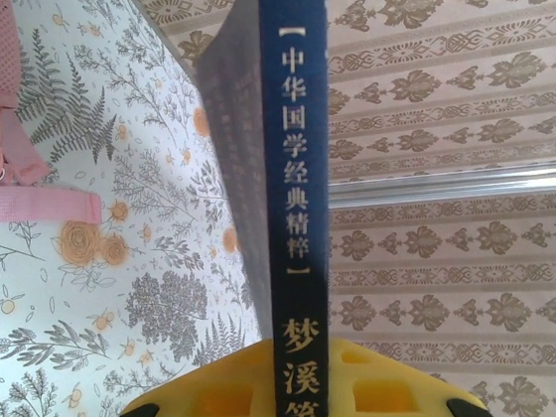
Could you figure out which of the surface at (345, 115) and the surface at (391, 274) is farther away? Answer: The surface at (391, 274) is the farther one.
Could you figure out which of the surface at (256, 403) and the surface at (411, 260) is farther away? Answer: The surface at (411, 260) is the farther one.
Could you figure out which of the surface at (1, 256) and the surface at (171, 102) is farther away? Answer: The surface at (171, 102) is the farther one.
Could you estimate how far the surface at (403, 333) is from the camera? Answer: Estimated at 70.2 centimeters.
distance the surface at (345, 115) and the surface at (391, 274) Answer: approx 32.9 centimeters
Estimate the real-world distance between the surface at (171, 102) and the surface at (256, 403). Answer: 47.1 centimeters or so.
